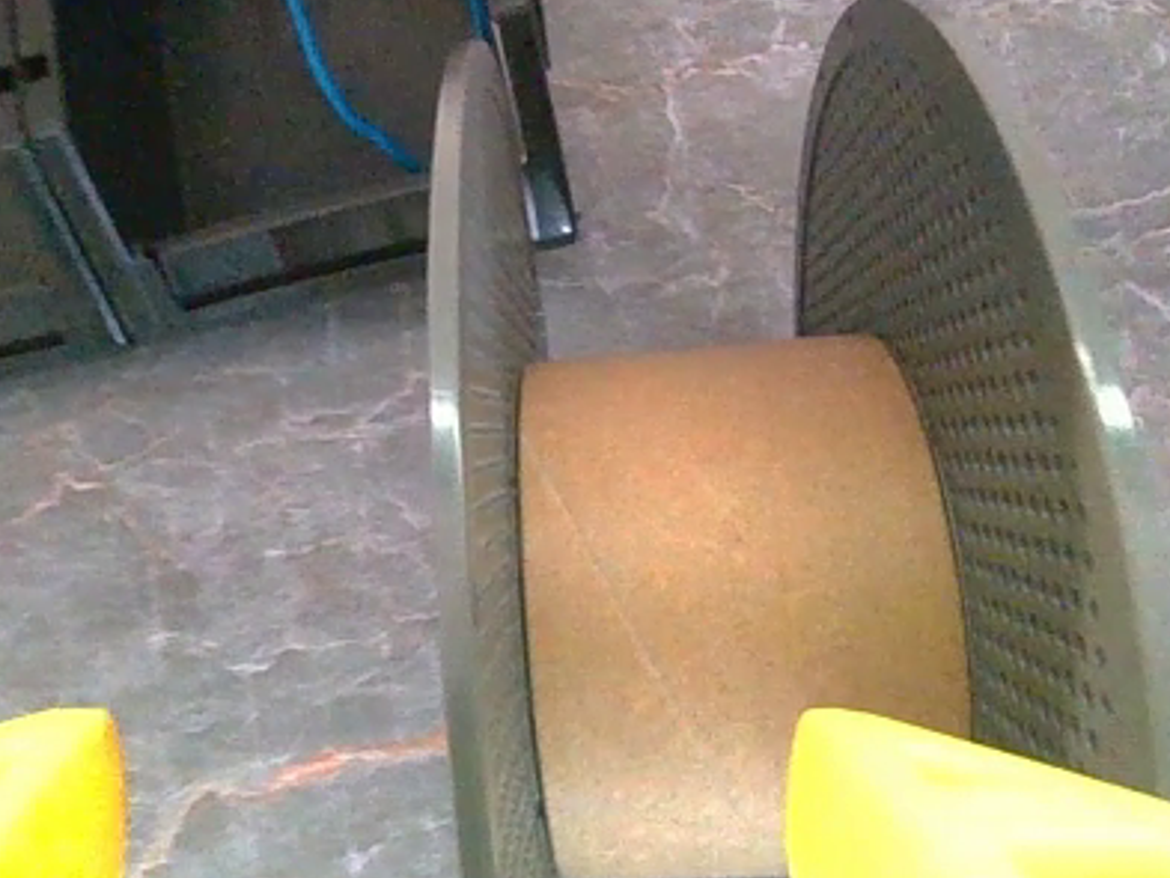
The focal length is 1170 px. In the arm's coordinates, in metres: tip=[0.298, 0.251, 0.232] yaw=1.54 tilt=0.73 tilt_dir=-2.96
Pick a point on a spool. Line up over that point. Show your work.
Spool: at (739, 608)
Going straight down, the gripper lands at: (544, 715)
Offset right in the picture ≈ 0.026 m
Offset up in the picture ≈ 0.014 m
Picture right, in the arm's axes = (cos(yaw), sin(yaw)) = (cos(1.54), sin(1.54)) = (0.031, 1.000)
Picture up, in the arm's axes = (-sin(yaw), cos(yaw)) = (-1.000, 0.031)
Move = offset right × picture right + offset up × picture up = 0.026 × (0.031, 1.000) + 0.014 × (-1.000, 0.031) = (-0.013, 0.026) m
New position = tip + move = (0.298, 0.251) + (-0.013, 0.026) = (0.285, 0.277) m
Distance to move = √((-0.013)² + 0.026²) = 0.029 m
Lined up to begin with (within 0.02 m)? 0.029 ≥ 0.02, so no
